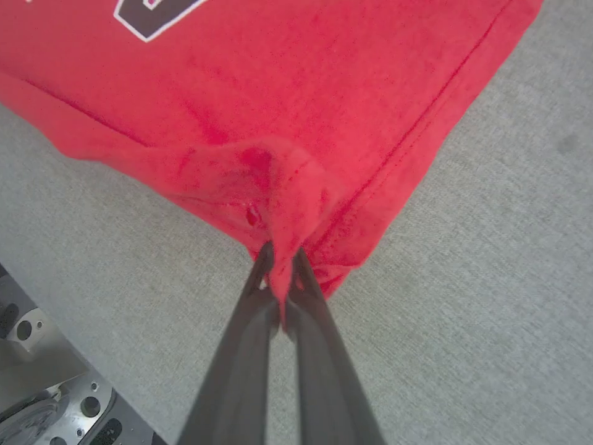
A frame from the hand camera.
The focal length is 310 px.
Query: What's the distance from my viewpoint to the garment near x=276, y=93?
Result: 0.149 metres
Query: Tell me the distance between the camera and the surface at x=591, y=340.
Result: 0.142 metres
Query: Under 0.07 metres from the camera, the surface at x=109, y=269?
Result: nope
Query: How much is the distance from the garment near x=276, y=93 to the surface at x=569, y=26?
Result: 0.160 metres
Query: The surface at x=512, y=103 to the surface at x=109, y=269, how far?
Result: 0.233 metres
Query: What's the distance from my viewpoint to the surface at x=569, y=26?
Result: 0.164 metres
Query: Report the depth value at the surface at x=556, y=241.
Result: 0.147 metres
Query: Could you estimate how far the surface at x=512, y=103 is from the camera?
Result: 0.157 metres
